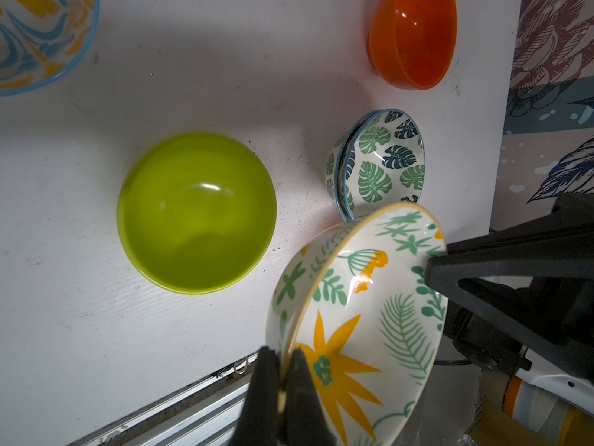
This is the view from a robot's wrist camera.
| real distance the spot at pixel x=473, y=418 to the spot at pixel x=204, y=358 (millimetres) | 892 |
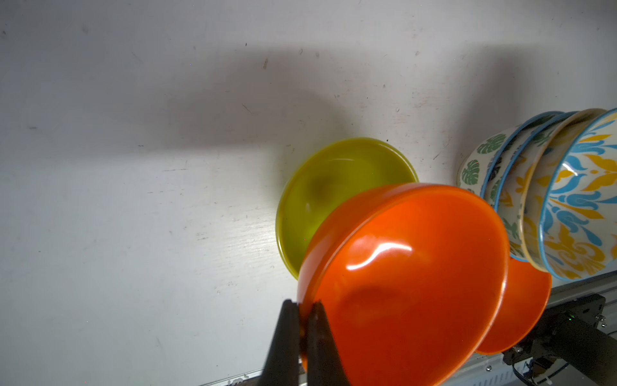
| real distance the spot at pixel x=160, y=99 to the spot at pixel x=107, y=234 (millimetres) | 108 |
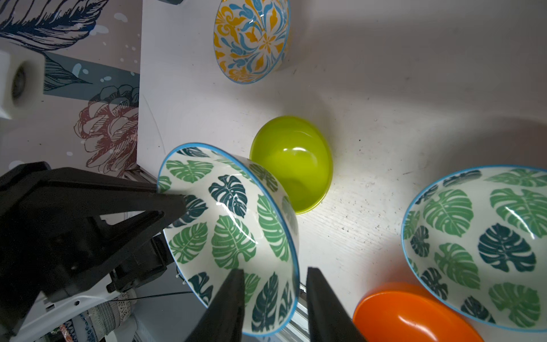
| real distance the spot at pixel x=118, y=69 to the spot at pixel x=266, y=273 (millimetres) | 609 |
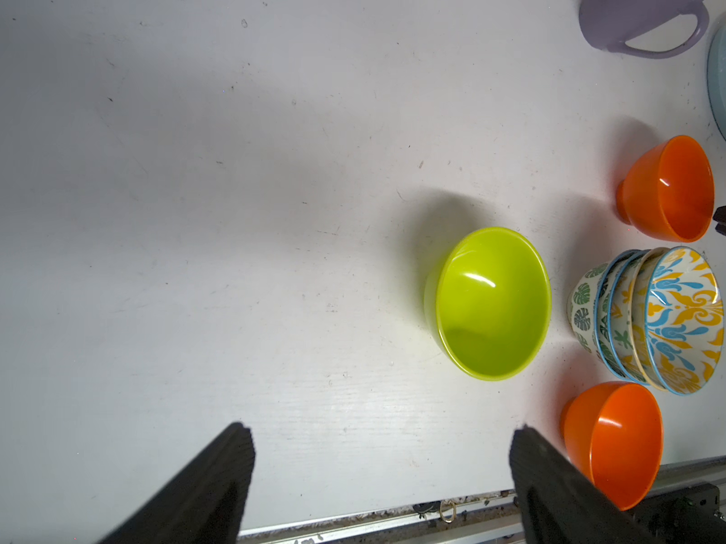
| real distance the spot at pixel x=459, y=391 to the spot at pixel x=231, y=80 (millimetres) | 309 |
